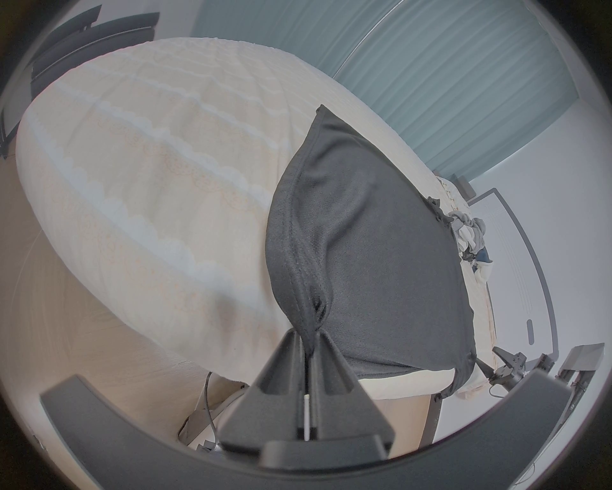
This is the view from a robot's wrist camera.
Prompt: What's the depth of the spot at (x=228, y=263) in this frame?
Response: 10 centimetres.

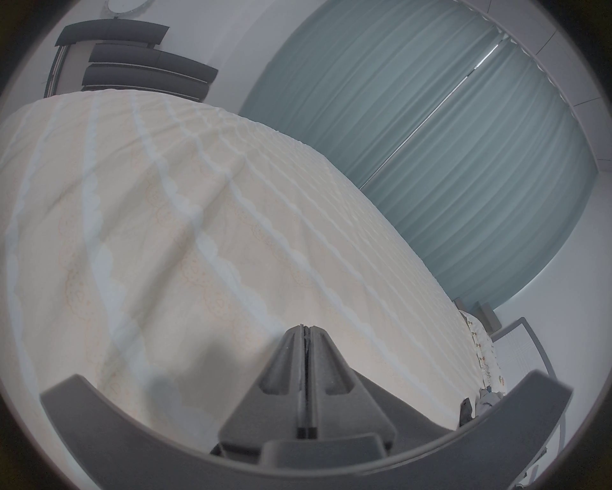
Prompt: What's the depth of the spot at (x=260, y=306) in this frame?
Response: 11 centimetres.

